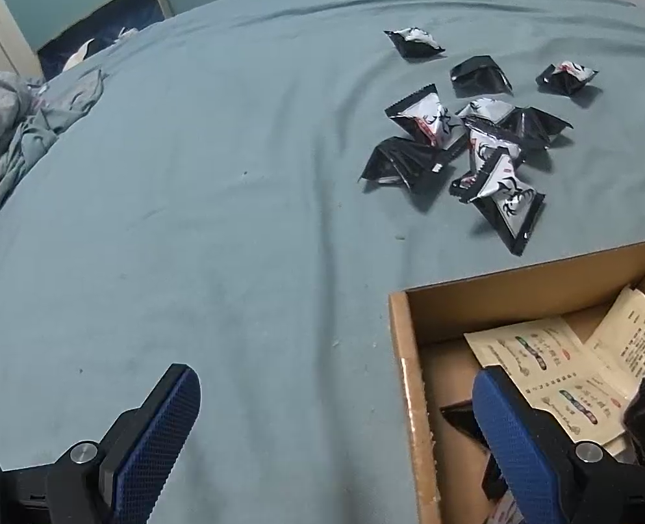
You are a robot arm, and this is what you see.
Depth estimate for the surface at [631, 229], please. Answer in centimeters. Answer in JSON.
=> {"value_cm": 23.6}
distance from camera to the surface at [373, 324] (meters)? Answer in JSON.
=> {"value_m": 0.245}
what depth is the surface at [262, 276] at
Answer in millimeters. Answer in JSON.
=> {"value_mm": 283}
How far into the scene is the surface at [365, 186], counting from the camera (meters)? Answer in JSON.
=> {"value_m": 0.312}
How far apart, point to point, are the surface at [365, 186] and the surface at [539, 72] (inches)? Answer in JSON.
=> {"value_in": 10.1}
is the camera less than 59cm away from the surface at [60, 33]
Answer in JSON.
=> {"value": false}
